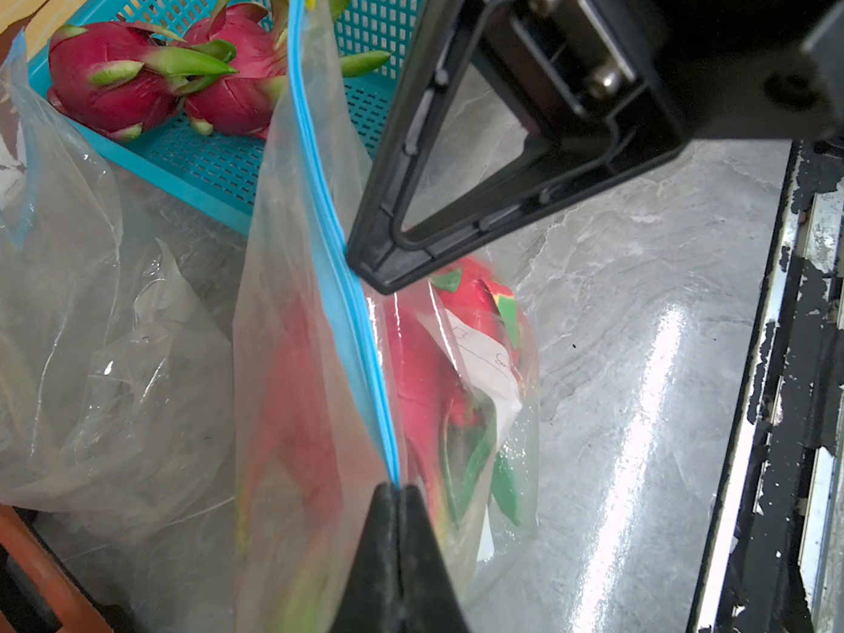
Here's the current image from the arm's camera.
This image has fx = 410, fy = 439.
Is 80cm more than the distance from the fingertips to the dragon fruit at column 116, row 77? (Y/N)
Y.

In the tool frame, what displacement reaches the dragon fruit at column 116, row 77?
21.4cm left, 7.8cm up and 28.4cm forward.

